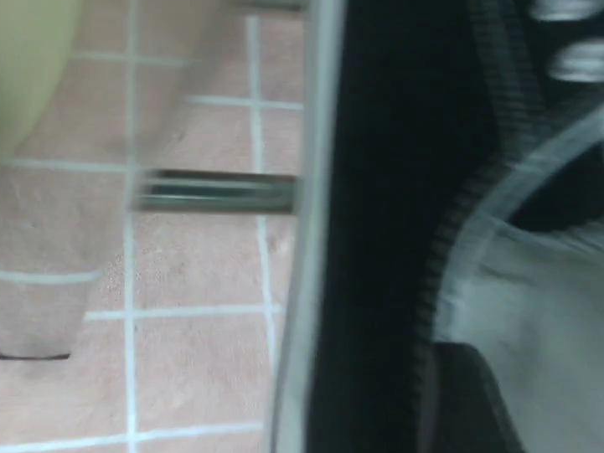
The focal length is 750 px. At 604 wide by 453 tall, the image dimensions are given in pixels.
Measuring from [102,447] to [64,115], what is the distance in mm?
110

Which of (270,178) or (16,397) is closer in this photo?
(16,397)

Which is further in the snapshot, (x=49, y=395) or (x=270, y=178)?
(x=270, y=178)

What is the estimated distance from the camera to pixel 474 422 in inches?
3.65

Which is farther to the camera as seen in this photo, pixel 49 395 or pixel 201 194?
pixel 201 194

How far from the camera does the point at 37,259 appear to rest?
242mm

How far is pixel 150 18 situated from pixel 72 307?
4.33 inches

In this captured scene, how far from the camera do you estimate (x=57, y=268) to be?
0.801 ft

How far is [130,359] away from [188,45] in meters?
0.117

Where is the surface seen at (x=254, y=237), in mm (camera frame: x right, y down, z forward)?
(-17, 4, 274)

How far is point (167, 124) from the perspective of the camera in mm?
271

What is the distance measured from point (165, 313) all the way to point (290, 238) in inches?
2.15

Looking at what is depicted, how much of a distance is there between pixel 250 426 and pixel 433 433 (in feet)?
0.563

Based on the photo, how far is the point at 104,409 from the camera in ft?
0.789

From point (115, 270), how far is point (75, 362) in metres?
0.032

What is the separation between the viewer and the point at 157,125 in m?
0.269

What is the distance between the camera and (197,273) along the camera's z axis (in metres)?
0.263

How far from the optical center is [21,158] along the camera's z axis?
9.75 inches

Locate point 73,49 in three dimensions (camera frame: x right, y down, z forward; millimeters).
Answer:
(-80, -62, 263)

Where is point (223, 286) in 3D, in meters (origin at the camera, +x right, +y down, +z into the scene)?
(-0.028, 0.021, 0.265)

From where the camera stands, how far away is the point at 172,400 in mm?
249
